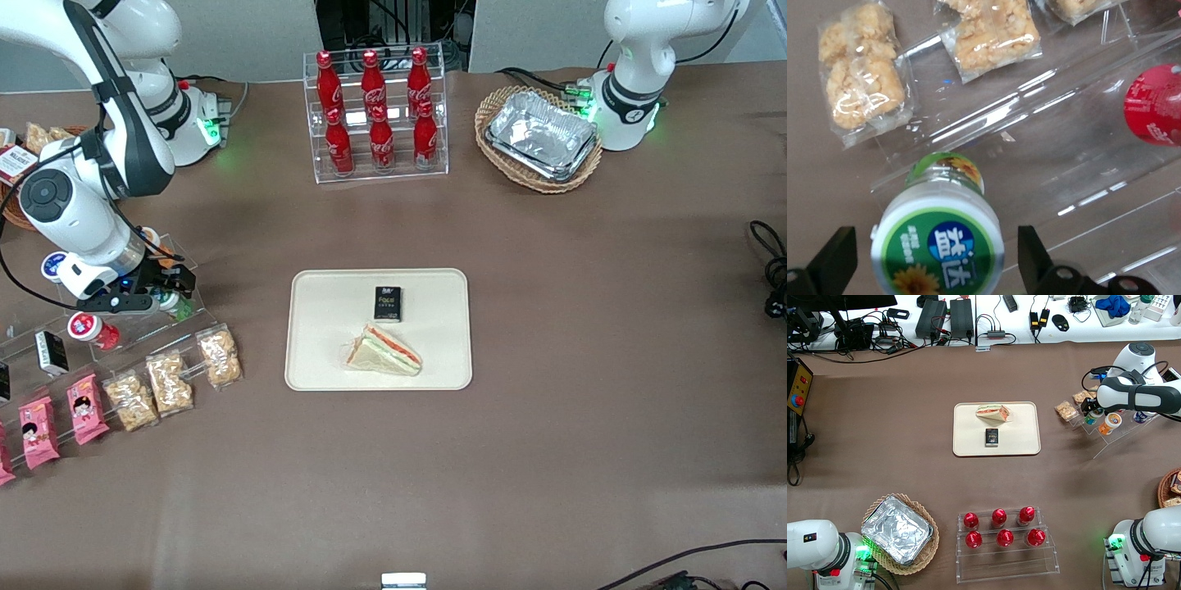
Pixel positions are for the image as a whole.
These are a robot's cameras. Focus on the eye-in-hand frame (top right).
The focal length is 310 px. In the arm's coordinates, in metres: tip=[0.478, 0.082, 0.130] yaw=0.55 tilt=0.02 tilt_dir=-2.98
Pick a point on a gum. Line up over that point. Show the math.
Gum: pixel (936, 251)
Going straight down, the gripper lands at: (939, 231)
Gap right in the image ≈ 0.001 m
Gap up in the image ≈ 0.008 m, after correcting for the viewing angle (in raw pixels, the point is below the landing spot)
Image right, in the arm's axes = (cos(yaw), sin(yaw)) = (cos(0.55), sin(0.55)) = (0.853, 0.523)
Image up, in the arm's axes = (-sin(yaw), cos(yaw)) = (-0.523, 0.853)
Move = gap right × image right + gap up × image up = 0.001 × (0.853, 0.523) + 0.008 × (-0.523, 0.853) = (-0.003, 0.007) m
Target = tip + move = (0.478, 0.082) + (-0.003, 0.007) = (0.475, 0.089) m
Length of the move = √((-0.003)² + 0.007²) = 0.008 m
Already lined up (within 0.02 m)? 0.008 < 0.02, so yes
